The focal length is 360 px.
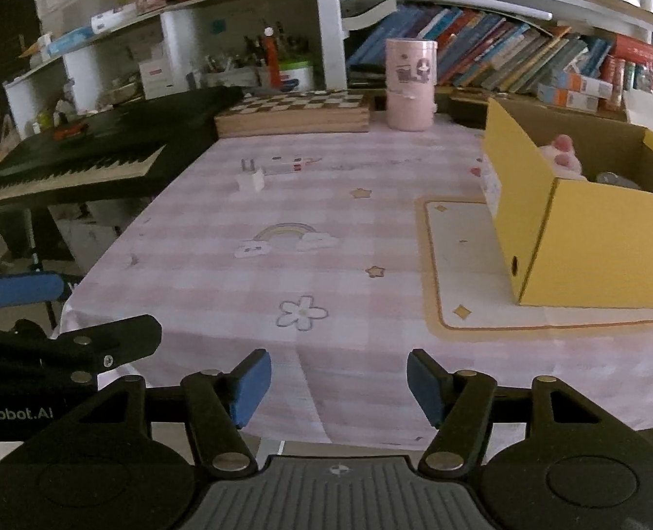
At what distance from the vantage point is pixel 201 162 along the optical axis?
566 millimetres

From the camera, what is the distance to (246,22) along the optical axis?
84.6 cm

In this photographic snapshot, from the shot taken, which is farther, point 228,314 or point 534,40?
point 534,40

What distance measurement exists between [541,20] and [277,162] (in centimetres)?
66.8

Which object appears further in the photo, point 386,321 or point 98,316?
point 98,316

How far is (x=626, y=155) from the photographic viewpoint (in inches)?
13.15

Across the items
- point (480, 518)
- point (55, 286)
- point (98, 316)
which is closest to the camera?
point (480, 518)

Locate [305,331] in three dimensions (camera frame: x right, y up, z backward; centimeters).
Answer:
(-1.6, -5.0, -27.2)

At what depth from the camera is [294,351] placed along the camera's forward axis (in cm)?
26.7

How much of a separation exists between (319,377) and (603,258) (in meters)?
0.244

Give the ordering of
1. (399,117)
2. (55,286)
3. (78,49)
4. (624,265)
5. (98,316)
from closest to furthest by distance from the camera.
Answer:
(55,286) < (624,265) < (98,316) < (399,117) < (78,49)

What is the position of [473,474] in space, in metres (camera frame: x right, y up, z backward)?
(0.025, -0.036, -0.051)

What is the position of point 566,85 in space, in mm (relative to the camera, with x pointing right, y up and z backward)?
(514, 392, -589)

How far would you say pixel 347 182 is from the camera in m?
0.451

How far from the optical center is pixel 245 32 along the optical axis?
865 mm

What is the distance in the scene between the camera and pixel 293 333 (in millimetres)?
270

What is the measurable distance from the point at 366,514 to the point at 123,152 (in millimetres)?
775

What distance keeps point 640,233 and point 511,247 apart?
118mm

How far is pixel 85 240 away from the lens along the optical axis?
1.183 metres

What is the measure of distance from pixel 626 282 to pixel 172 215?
1.624 ft

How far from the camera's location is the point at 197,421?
6.9cm

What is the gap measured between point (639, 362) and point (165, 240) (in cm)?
49.3
